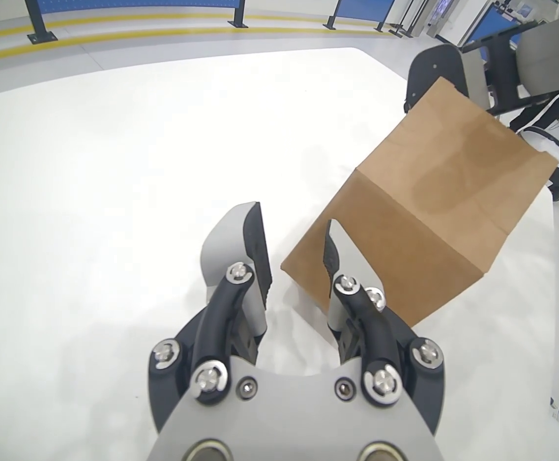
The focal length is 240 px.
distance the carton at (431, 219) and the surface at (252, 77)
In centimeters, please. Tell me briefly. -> 36.0 centimeters or so.
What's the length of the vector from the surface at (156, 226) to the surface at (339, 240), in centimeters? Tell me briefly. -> That's roughly 15.2 centimeters.
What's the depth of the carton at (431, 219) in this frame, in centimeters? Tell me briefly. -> Estimated at 11.0 centimeters.
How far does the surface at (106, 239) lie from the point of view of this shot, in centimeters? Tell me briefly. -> 17.8 centimeters or so.
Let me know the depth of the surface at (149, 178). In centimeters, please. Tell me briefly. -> Its depth is about 21.6 centimeters.
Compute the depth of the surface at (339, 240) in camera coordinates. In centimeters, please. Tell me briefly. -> It's roughly 10.9 centimeters from the lens.
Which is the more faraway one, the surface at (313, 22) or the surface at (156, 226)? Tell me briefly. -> That's the surface at (313, 22).
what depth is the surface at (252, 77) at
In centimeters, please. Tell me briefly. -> It's 35.9 centimeters away.
